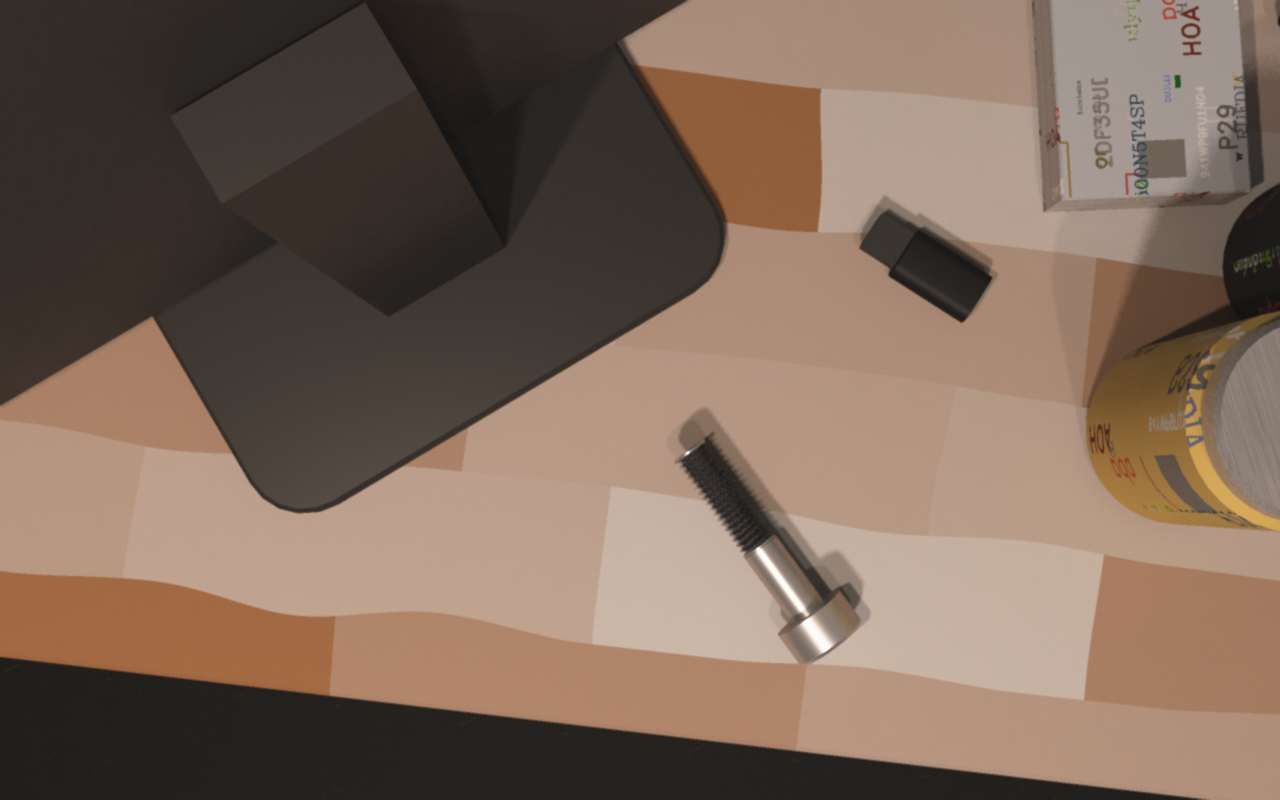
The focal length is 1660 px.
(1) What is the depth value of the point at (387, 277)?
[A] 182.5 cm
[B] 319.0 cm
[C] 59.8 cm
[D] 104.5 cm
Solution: C
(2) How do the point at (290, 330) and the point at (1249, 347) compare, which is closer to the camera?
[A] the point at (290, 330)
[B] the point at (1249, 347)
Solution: B
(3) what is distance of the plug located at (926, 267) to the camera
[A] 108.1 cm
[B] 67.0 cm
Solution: B
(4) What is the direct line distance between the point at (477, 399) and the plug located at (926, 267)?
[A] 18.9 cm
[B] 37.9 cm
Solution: A
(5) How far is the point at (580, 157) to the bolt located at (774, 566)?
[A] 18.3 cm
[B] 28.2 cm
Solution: A
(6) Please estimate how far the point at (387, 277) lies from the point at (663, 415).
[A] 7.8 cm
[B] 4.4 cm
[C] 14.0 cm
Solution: C
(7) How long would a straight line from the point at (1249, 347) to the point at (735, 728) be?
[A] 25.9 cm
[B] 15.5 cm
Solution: A
